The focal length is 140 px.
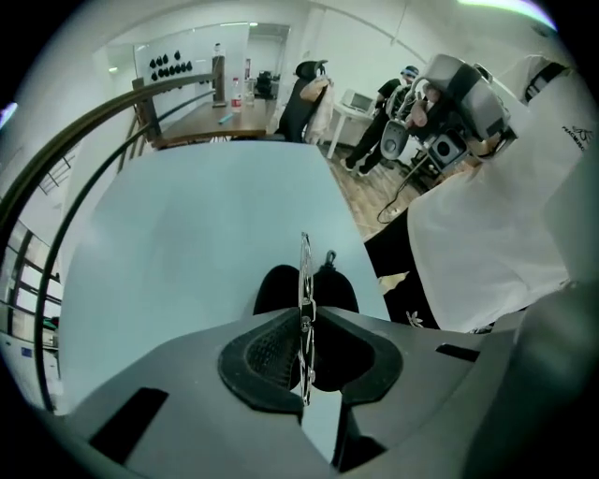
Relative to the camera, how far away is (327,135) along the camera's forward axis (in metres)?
1.948

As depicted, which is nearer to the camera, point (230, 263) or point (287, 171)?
point (230, 263)

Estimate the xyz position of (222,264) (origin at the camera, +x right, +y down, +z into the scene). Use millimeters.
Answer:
(-131, 42, 209)

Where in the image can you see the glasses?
(303,270)

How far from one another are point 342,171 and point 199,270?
1979 millimetres

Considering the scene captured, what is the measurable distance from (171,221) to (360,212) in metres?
1.510

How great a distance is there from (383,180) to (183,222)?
237.5 cm

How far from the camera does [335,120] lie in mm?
1667

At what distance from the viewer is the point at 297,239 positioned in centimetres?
25.7

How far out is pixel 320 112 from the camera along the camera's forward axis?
0.666 metres

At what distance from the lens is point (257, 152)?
39.0 centimetres

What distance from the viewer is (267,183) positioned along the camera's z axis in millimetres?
322

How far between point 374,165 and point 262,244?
1932 mm

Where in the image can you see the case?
[277, 288]

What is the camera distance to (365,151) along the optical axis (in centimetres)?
144.5

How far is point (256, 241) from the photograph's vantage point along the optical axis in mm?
241

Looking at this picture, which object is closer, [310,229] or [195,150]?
[310,229]

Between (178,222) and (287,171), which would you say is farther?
(287,171)

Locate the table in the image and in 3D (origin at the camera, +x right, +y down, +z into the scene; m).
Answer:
(206, 224), at (-0.185, -0.026, 0.240)

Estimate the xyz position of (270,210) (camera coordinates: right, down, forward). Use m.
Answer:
(-0.065, -0.056, 0.281)
